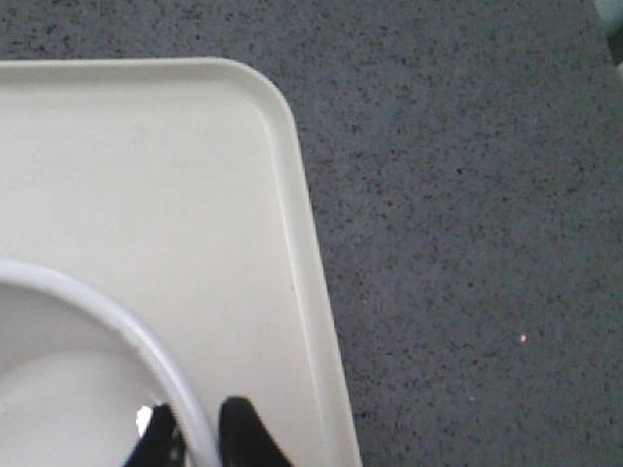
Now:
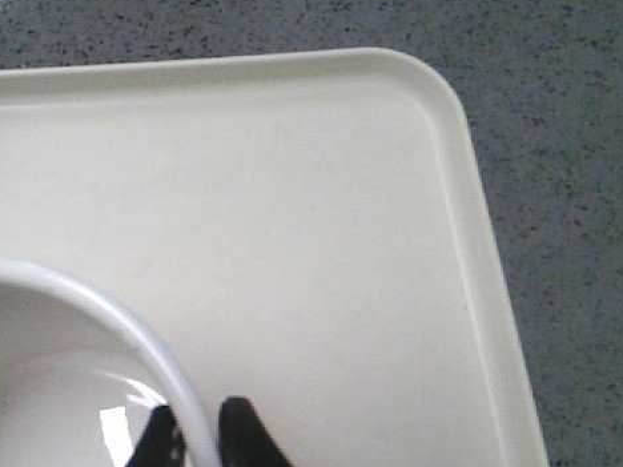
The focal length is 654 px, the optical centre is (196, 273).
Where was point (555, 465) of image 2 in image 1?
[360, 416]
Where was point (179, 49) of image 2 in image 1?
[42, 47]
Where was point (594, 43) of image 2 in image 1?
[403, 60]
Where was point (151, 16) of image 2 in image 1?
[14, 13]
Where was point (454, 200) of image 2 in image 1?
[286, 196]
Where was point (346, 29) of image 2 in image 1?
[197, 37]
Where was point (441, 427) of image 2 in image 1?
[271, 389]
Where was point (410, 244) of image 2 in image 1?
[249, 234]
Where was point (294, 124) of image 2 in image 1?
[151, 124]
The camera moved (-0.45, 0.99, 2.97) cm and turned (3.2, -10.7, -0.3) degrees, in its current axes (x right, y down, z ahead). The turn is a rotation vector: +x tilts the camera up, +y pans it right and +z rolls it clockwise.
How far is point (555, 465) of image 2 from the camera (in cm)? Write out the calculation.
In image 1: (360, 416)
Lens distortion: small
Corrected for the turn = (360, 416) rotated by (-3.2, 10.7, 0.3) degrees = (501, 467)
Shift in x = 501 - 555 = -54 px
Pixels from centre = 501 - 196 = 305 px
Depth = (focal length × move right - pixels from centre × move ahead) / shift = (654 × (-0.45) - 305 × 2.97) / (-54) = (-294.3 - 905.85) / (-54) = -1200.15 / (-54) = 22.2 cm
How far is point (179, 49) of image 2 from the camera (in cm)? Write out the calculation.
In image 1: (42, 47)
Lens distortion: small
Corrected for the turn = (42, 47) rotated by (-3.2, 10.7, 0.3) degrees = (169, 92)
Shift in y = 92 - 49 = 43 px
Pixels from centre = 92 - 273 = -181 px
Depth = (focal length × move down - pixels from centre × move ahead) / shift = (654 × 0.99 - (-181) × 2.97) / 43 = (647.46 - (-537.57)) / 43 = 1185.03 / 43 = 27.6 cm
